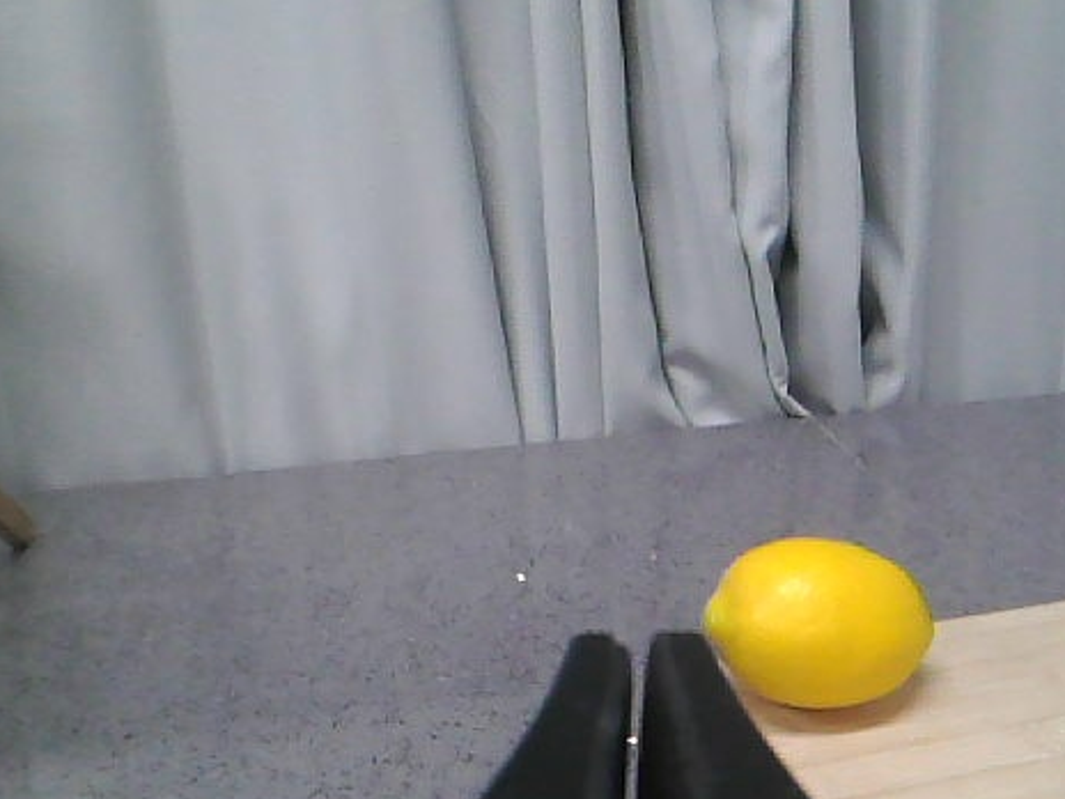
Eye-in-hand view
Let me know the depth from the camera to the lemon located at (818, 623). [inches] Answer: 16.0 inches.
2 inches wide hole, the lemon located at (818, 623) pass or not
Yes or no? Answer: No.
